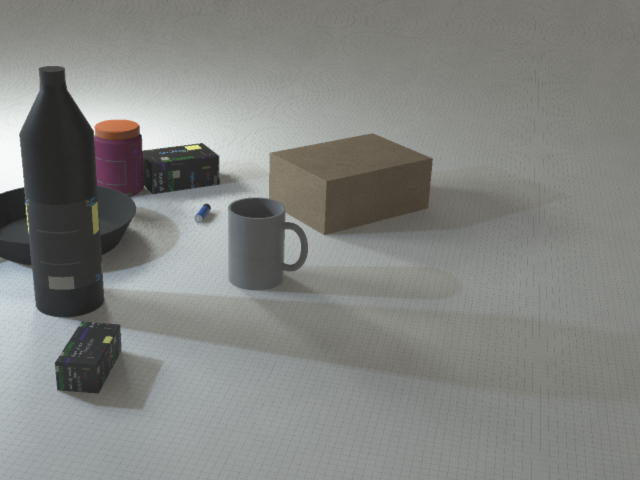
From where the picture was taken, point 373,176 is about 5 ft away.
The distance from the camera to the mug @ 259,243 comes out to 4 ft.
From where the picture was taken, the box @ 180,168 is about 5 ft away.
By my estimate, point 171,121 is 6 ft from the camera.
distance from point 373,176 to the box @ 180,168 is roughly 1 ft
The depth offset of point 473,81 relative to point 270,260 is 4 ft.
The depth of point 59,337 is 4 ft.
